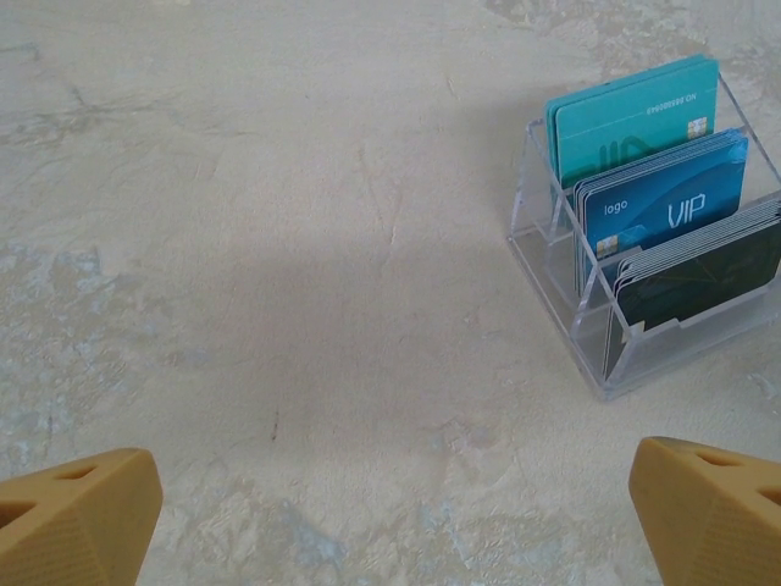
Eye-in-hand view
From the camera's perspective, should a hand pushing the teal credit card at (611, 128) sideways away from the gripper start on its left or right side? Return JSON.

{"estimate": "left"}

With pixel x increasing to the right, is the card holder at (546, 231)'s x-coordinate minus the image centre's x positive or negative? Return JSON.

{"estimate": "positive"}

